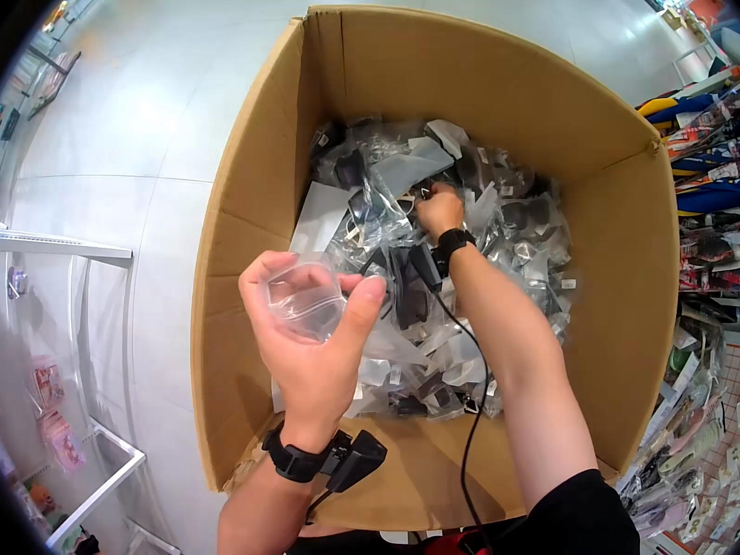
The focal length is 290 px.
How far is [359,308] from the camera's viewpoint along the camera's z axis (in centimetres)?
16.9

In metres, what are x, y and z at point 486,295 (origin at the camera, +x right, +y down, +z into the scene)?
(0.128, 0.020, 0.295)

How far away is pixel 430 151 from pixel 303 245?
0.280 metres

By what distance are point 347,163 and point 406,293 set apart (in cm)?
25.1

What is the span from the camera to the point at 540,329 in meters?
0.237

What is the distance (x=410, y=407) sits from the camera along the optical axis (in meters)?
0.605

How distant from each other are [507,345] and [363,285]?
174mm

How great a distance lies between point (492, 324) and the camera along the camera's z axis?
0.279 meters

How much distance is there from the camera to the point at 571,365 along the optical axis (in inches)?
19.42

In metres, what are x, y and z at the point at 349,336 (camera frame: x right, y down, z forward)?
(-0.012, 0.035, 0.169)

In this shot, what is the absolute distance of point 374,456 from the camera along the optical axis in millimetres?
201

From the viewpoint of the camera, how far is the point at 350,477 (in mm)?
206

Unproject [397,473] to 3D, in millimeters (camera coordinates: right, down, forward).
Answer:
(36, 295, 353)

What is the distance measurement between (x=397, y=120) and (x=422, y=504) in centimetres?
64.3

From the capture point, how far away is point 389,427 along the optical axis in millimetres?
507

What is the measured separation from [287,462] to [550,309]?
0.584 metres

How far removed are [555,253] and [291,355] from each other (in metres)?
0.615

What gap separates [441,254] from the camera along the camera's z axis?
15.48 inches
